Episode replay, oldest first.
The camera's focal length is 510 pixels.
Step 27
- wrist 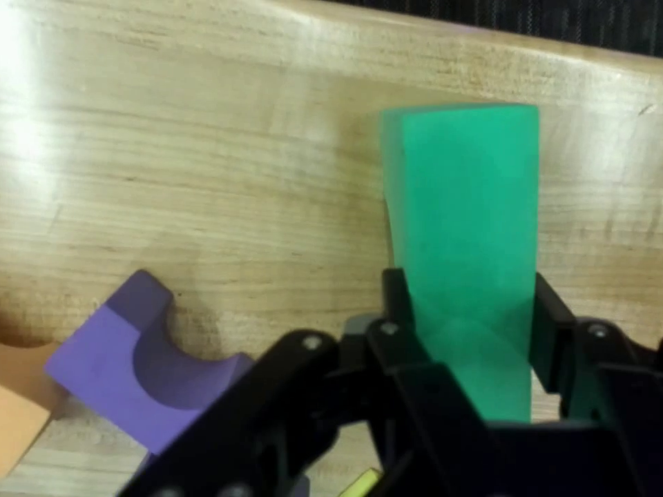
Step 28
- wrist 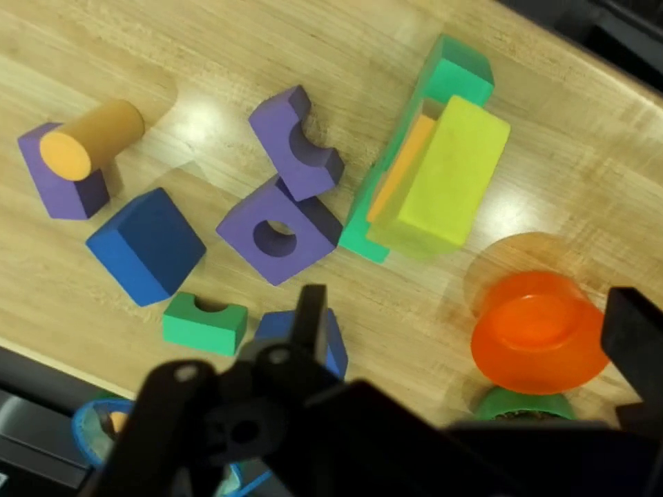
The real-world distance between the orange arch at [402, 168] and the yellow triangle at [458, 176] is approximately 40mm.
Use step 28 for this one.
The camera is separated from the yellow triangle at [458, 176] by 262mm.
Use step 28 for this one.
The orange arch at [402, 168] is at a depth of 292mm.
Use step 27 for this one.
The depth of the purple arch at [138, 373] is 197mm.
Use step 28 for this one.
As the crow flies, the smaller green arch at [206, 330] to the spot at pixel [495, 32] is 374mm.
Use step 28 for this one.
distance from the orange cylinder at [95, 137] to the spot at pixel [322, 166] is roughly 168mm
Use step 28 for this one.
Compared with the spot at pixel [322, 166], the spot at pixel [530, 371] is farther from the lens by 87mm.
